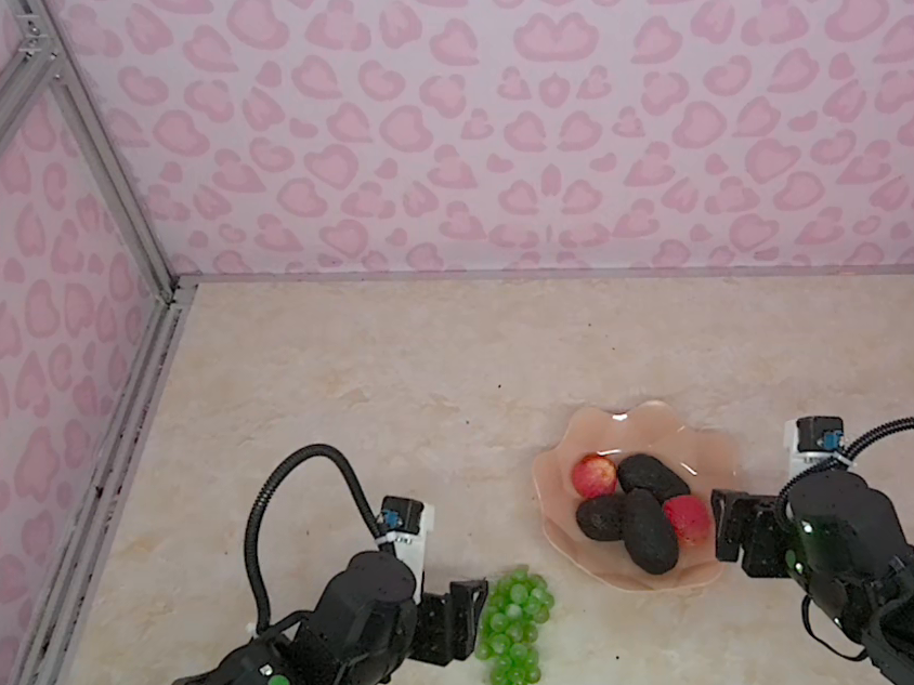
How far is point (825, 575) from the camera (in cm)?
60.1
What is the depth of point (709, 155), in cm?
111.1
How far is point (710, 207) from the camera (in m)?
1.18
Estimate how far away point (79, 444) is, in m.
1.06
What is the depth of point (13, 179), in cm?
93.0
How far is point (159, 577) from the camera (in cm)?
94.5
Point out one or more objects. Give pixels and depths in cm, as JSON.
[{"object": "red apple", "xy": [691, 522], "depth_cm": 90.0}, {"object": "dark avocado", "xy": [600, 517], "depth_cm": 91.6}, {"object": "dark avocado", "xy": [648, 532], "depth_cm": 87.8}, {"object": "red apple near grapes", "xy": [593, 474], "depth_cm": 94.6}]
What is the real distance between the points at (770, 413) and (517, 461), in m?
0.35
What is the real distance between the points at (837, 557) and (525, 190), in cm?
71.4
